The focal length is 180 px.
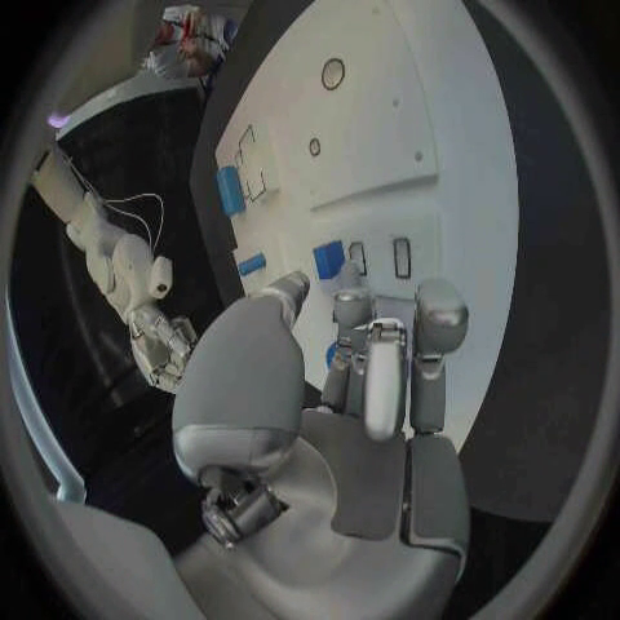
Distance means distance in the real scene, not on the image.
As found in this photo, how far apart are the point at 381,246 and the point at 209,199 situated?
0.42 metres

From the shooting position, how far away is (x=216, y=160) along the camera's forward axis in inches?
10.69

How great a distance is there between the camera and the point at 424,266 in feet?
0.34

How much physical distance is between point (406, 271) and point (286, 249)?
0.456ft

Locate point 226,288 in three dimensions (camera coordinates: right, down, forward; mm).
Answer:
(-251, -50, 473)

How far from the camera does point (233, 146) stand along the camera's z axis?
0.20m

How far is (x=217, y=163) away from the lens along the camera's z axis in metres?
0.26

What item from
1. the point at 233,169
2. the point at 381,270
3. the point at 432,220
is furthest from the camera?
the point at 233,169

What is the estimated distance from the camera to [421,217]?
0.306ft

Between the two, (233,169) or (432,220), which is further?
(233,169)

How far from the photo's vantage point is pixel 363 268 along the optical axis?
135 mm

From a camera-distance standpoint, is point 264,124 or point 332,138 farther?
point 264,124

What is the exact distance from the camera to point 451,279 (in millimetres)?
97

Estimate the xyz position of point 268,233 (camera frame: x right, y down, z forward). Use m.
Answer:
(-0.059, -0.082, 0.219)

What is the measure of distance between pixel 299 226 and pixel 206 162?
1.107 feet

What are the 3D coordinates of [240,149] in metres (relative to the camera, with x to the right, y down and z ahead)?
(-0.091, -0.163, 0.174)

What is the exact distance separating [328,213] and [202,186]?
42.9 cm

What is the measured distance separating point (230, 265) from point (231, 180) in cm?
20.2

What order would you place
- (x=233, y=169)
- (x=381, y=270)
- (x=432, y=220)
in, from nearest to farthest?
(x=432, y=220) < (x=381, y=270) < (x=233, y=169)

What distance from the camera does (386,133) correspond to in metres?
0.08

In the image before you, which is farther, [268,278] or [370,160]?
[268,278]

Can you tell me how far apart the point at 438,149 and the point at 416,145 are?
0.01 metres

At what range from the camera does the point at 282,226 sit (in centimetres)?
19.5
